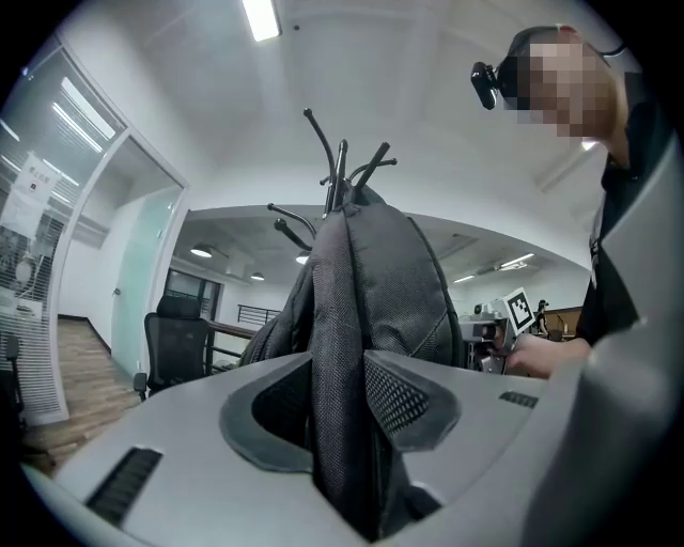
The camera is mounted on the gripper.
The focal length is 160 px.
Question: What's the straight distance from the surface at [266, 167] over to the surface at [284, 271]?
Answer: 5.14 m.

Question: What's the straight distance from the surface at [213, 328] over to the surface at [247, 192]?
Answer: 1.38 m.

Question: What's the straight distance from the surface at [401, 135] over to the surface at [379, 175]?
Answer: 0.87 m.

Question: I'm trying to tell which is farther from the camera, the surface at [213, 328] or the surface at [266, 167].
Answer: The surface at [266, 167].

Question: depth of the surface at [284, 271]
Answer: 6.37 m.

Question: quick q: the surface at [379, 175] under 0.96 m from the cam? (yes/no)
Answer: No.

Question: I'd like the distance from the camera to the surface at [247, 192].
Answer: 1.45 m.

